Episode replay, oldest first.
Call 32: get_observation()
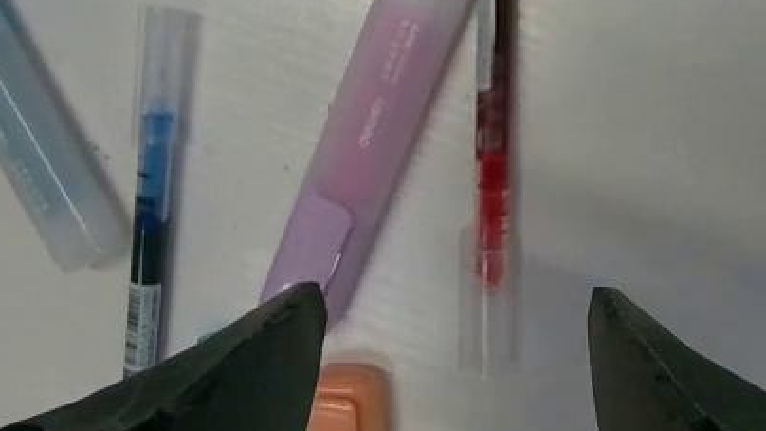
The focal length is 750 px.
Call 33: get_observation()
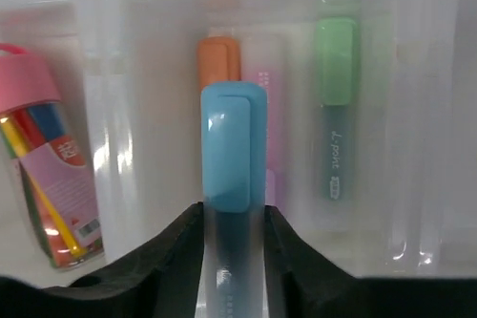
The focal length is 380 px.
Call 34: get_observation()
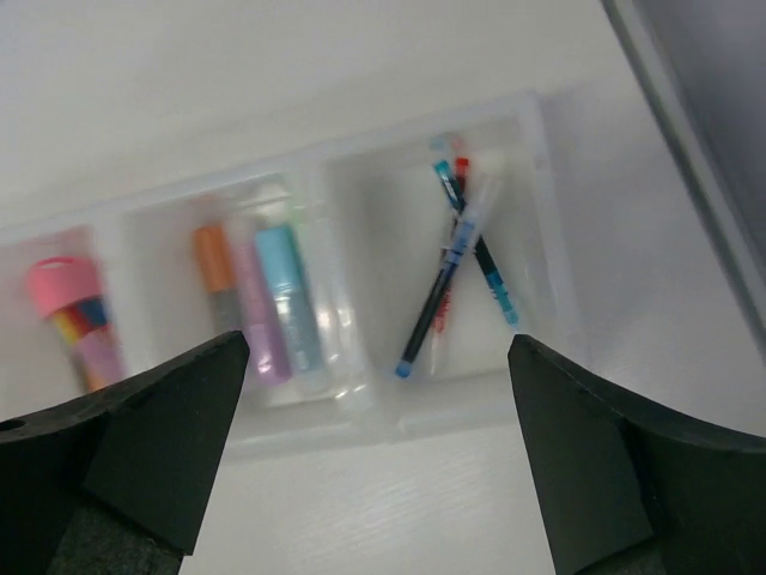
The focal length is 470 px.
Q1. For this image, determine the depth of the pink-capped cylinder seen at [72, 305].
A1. 0.32 metres.

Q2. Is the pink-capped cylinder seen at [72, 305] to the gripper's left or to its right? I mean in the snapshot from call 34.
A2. It's left for the pink-capped cylinder seen at [72, 305].

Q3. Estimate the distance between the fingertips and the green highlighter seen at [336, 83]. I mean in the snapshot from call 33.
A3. roughly 0.10 metres

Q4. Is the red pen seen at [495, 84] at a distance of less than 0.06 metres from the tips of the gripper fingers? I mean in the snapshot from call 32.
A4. No.

